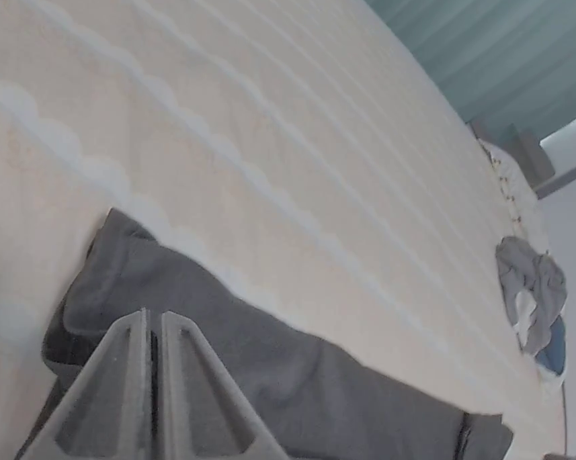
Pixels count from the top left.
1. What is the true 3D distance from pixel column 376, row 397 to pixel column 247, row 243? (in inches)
Roughly 5.8 inches.
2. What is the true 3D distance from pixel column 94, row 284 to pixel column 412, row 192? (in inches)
Roughly 17.2 inches.
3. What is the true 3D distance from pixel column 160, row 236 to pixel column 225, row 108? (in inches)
Roughly 4.8 inches.
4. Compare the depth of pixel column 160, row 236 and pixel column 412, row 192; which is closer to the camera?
Pixel column 160, row 236.
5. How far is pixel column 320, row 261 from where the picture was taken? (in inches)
Roughly 10.5 inches.
